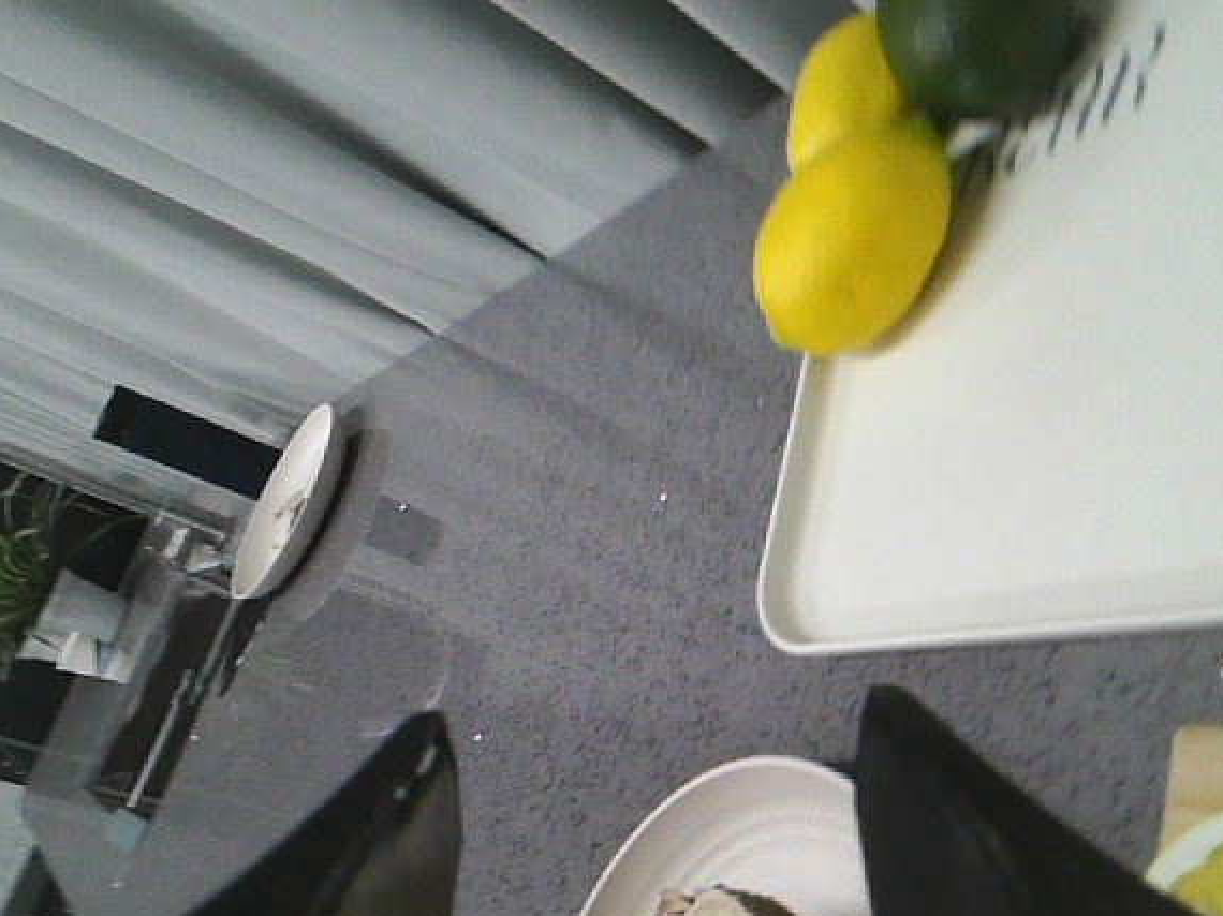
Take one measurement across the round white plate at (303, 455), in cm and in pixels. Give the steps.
Actual size ≈ 19.1 cm
Edge pixels: (245, 598), (334, 421)
Apparent size = √((334 − 245)² + (598 − 421)²) = 198 px
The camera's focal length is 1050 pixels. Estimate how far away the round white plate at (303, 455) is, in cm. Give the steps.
Distance from the camera = focal length × actual size ÷ apparent size = 1050 × 19.1 ÷ 198 = 101.3 cm
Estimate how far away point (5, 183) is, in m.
0.901
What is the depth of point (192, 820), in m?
0.954
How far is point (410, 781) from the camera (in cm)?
9.4
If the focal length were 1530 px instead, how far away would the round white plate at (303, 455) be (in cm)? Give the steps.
Distance from the camera = focal length × actual size ÷ apparent size = 1530 × 19.1 ÷ 198 = 147.6 cm
